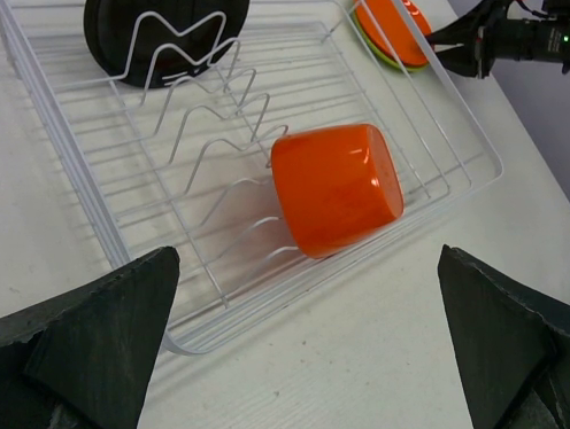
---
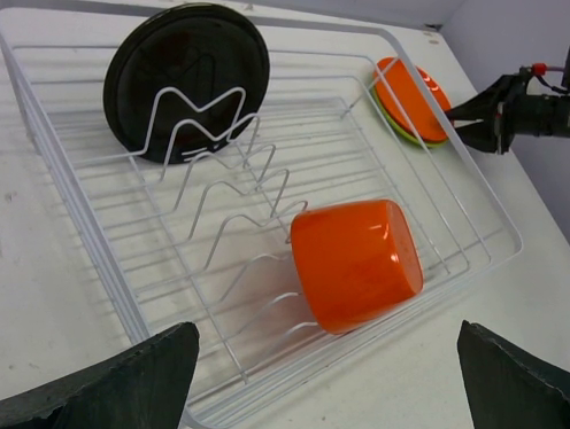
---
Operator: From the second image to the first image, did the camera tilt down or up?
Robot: down
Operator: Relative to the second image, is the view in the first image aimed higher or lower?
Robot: lower
